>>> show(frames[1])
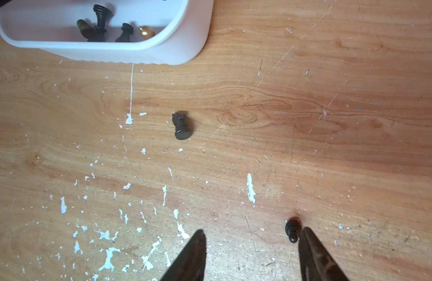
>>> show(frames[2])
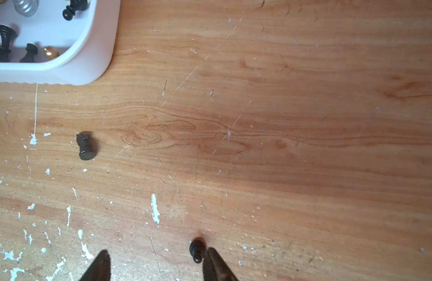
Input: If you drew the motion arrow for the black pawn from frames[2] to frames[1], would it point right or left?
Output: right
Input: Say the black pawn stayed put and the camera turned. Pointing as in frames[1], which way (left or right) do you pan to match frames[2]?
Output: right
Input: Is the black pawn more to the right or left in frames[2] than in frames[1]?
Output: left
